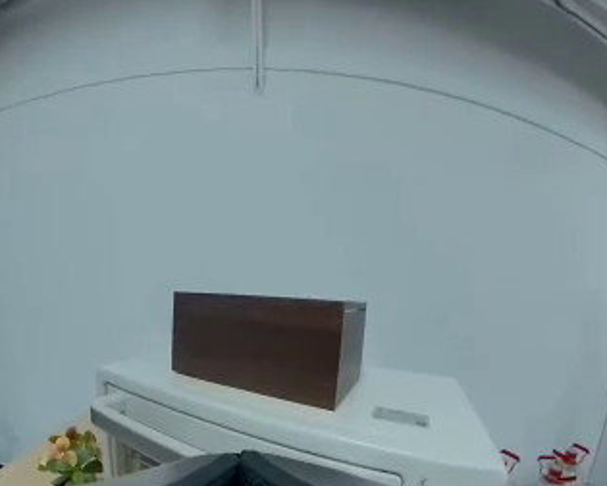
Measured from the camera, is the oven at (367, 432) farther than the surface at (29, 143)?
No.
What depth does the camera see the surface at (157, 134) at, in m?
1.196 meters.
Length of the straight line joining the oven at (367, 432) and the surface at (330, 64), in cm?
153.5 centimeters.
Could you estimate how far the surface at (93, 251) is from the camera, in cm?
105.9 centimeters.
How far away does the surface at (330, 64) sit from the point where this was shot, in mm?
1365 millimeters.
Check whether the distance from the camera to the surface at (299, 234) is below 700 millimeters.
No.
